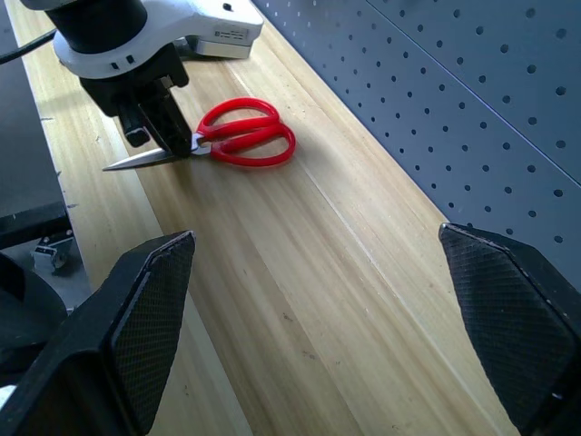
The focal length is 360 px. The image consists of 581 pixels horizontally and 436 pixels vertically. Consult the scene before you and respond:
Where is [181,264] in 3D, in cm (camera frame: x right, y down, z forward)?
(-2.6, 1.2, 9.0)

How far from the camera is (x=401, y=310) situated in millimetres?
268

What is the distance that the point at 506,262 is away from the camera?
7.4 centimetres

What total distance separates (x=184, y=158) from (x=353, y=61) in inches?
8.26

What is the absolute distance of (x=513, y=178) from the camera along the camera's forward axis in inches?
10.68

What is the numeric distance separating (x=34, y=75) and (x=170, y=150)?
175 mm

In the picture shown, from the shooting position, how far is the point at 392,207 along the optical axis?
0.33 meters

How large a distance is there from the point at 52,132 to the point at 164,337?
29.7cm

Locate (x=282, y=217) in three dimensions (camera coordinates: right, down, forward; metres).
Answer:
(-0.001, 0.002, 0.297)

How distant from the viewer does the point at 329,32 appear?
39.5 cm

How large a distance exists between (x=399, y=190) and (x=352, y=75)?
0.14 meters

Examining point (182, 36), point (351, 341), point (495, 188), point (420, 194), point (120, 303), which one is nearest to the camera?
point (120, 303)

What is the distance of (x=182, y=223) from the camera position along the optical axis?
0.898ft

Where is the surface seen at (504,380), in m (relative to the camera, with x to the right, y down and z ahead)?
(0.047, 0.035, 0.075)

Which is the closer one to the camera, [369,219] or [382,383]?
[382,383]

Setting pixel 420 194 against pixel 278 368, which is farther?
pixel 420 194

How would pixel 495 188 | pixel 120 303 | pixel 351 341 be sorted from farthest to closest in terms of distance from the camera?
1. pixel 495 188
2. pixel 351 341
3. pixel 120 303

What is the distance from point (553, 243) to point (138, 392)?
0.30 metres

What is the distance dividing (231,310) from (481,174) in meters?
0.23

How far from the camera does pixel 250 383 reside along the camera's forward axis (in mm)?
215

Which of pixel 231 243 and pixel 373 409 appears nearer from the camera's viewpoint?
pixel 373 409

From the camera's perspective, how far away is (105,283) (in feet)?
0.23

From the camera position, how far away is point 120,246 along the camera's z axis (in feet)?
0.83
